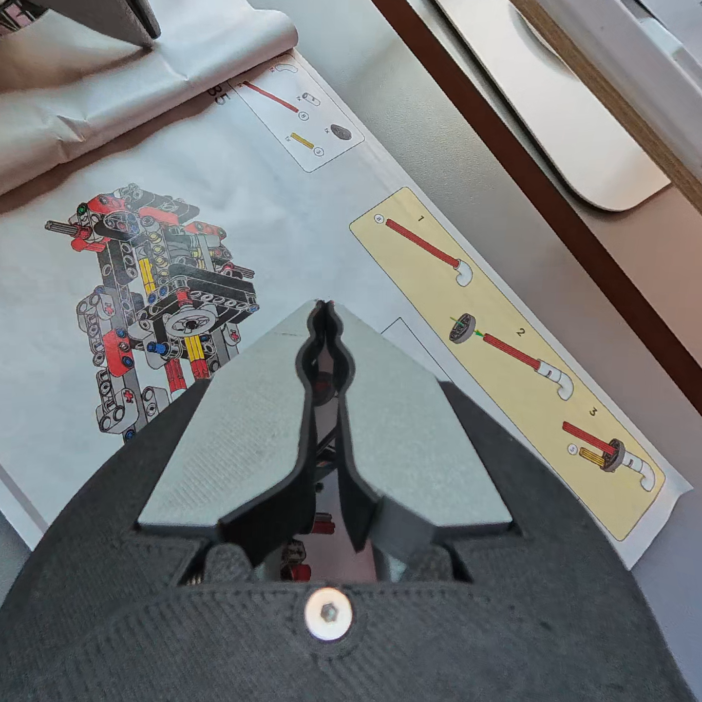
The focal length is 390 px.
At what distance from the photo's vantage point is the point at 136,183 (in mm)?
143

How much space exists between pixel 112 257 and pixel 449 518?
0.448 feet

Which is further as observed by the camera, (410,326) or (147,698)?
(410,326)

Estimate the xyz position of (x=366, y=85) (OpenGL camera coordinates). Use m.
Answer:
(0.006, 0.130, -0.190)

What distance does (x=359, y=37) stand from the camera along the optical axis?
0.196 m

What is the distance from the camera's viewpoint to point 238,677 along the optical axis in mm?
44

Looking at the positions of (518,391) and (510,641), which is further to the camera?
(518,391)

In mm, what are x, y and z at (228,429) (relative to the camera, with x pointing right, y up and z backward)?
(-26, -16, -81)

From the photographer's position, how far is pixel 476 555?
62mm

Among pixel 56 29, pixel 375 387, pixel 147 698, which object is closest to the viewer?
pixel 147 698

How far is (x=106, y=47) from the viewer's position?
148 mm

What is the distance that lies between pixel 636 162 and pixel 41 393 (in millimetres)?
303

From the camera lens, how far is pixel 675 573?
0.177m

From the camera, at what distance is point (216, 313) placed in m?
0.140

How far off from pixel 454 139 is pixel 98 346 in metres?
0.186

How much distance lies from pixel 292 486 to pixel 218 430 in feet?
0.069

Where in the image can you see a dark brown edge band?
(517, 160)

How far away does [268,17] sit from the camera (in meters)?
0.168
